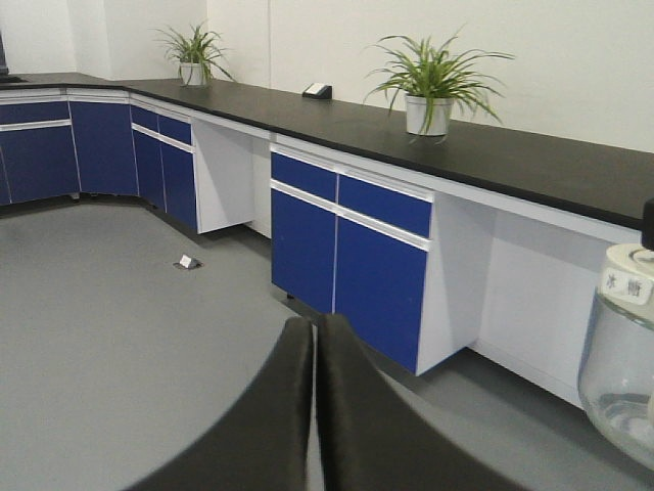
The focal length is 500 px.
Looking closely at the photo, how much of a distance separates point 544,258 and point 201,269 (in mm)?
1498

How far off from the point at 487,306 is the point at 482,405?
328mm

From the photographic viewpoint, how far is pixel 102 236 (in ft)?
8.95

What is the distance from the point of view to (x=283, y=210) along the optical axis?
76.70 inches

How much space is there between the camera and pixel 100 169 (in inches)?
124.98

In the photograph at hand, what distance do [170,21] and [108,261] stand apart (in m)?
1.72

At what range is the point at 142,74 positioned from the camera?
10.816 feet

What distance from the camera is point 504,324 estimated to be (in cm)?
171.0

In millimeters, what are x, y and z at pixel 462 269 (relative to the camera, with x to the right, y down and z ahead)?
(458, 144, 1578)

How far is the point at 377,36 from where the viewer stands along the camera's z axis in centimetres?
230.1

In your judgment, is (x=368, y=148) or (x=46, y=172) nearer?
(x=368, y=148)

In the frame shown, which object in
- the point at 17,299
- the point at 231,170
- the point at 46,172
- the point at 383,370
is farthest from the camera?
the point at 46,172

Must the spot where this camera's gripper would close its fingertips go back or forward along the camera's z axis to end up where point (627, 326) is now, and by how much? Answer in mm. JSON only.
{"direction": "forward", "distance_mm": 225}

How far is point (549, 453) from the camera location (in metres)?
1.42

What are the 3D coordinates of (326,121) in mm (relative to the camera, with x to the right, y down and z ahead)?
(45, -398, 1975)

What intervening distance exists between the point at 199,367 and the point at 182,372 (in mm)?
58

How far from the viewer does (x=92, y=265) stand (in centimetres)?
240.9

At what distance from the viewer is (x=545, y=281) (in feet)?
5.11

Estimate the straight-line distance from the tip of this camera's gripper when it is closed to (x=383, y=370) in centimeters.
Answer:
171.6

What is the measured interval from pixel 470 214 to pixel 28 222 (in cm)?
251.3

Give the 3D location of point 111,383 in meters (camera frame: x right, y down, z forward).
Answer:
(-0.646, 0.508, 1.625)

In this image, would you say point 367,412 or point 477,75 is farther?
point 477,75

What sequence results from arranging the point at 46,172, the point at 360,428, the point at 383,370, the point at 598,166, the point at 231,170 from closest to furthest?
the point at 360,428 → the point at 598,166 → the point at 383,370 → the point at 231,170 → the point at 46,172

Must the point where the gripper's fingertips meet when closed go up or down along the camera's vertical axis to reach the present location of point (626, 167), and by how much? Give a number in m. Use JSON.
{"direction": "up", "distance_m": 0.179}

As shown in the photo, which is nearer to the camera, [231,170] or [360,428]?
[360,428]

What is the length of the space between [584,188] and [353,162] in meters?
0.66

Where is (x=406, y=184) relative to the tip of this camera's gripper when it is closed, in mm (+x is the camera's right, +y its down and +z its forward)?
(261, -141, 1330)
